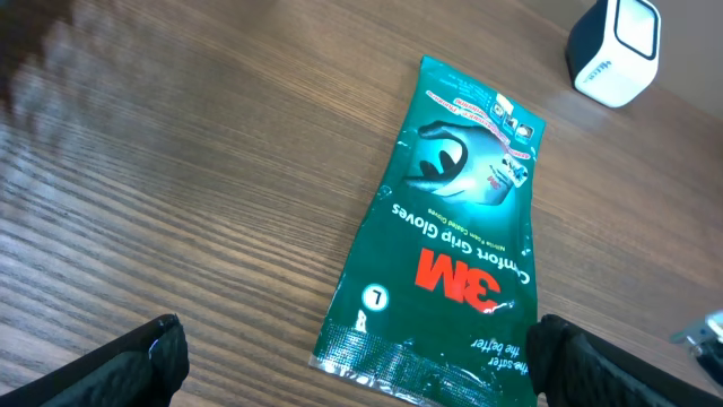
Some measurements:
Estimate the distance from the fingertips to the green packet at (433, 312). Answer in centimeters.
13.8

